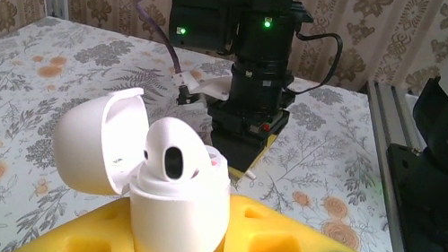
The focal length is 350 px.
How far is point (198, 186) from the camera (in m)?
0.065
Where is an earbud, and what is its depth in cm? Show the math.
Pixel: (176, 153)
Opposite edges: (154, 123), (191, 178)
Size in the image = √((191 - 154)² + (178 - 123)²) = 66 px
Real size ≈ 1.3 cm
Depth = focal length · real size / size in the image = 350 · 1.3 / 66 = 6.9 cm
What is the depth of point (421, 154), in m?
0.401
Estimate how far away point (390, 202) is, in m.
0.414
